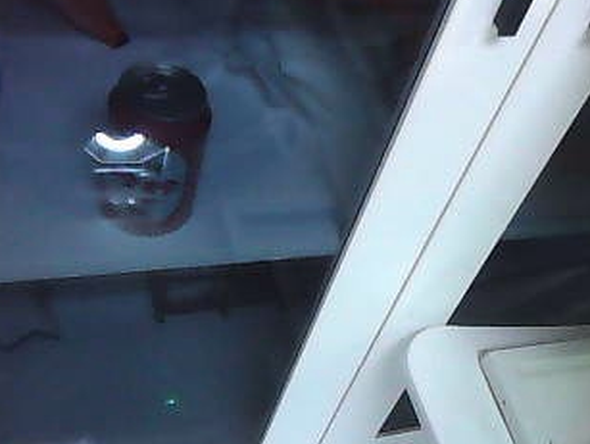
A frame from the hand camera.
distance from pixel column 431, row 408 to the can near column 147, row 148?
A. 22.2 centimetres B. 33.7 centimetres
B
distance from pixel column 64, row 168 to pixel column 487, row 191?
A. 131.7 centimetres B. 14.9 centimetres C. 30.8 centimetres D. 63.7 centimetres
C
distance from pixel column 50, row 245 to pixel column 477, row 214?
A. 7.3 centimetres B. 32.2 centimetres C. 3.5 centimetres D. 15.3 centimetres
B
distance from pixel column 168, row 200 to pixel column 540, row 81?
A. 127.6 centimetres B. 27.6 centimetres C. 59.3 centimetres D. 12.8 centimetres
B
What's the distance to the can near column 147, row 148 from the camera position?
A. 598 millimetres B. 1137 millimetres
A
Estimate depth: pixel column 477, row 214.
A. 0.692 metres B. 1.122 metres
A
